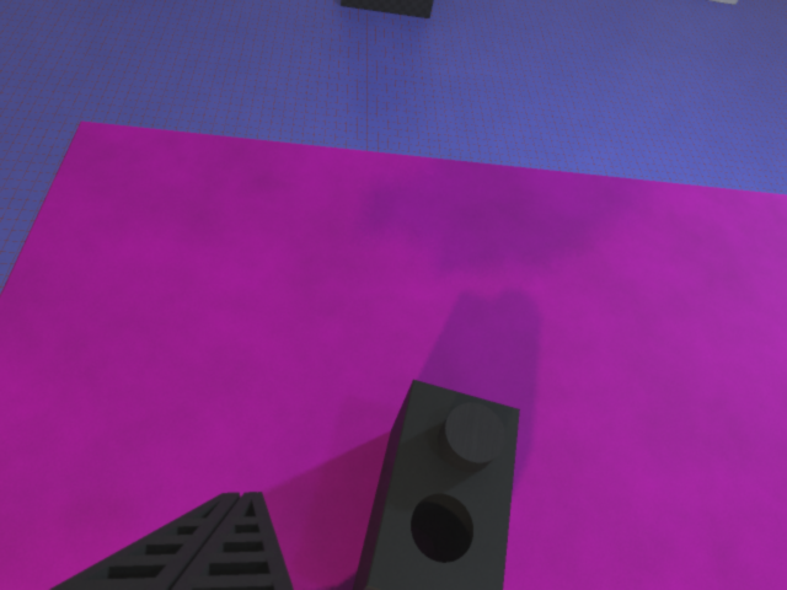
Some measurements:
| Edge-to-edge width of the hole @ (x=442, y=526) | 2.2 centimetres |
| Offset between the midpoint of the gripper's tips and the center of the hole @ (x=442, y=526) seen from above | 6.0 centimetres |
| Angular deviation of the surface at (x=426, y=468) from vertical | 90° |
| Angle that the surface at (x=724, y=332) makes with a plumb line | 90° |
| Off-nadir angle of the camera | 35° |
